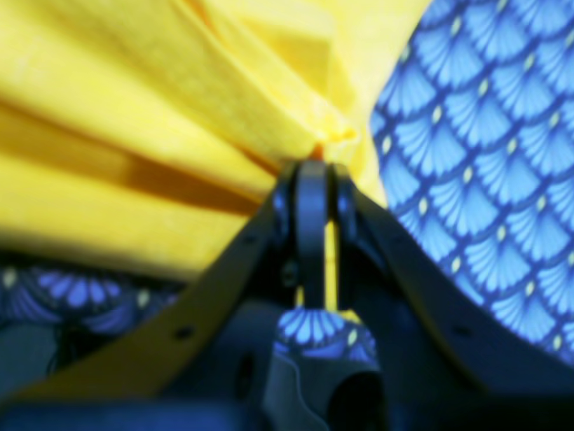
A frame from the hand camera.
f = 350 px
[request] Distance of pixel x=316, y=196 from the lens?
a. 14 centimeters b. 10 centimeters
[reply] b
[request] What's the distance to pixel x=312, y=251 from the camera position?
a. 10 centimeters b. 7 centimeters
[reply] a
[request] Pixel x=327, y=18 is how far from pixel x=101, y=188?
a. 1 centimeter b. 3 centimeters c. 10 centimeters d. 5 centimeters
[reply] c
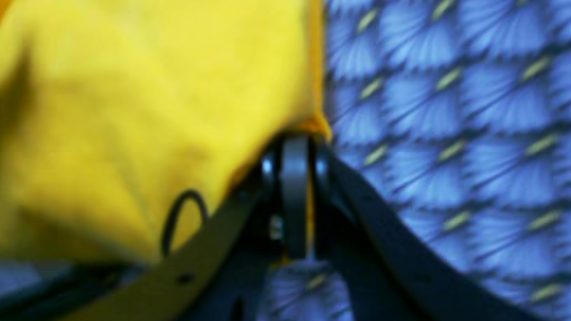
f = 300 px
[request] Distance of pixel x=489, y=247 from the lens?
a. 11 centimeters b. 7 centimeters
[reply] a
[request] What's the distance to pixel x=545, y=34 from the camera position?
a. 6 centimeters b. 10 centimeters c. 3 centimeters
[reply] b
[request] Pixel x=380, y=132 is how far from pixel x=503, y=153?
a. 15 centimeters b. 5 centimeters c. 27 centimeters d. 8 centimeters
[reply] b
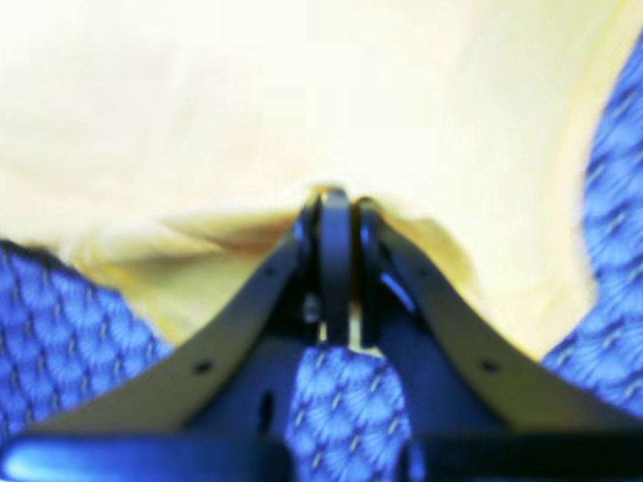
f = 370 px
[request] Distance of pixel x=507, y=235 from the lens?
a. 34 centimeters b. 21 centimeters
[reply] b
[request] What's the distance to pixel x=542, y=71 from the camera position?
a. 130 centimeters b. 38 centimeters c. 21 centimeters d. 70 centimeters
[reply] c
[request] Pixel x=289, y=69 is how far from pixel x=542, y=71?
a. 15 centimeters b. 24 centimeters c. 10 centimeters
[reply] a
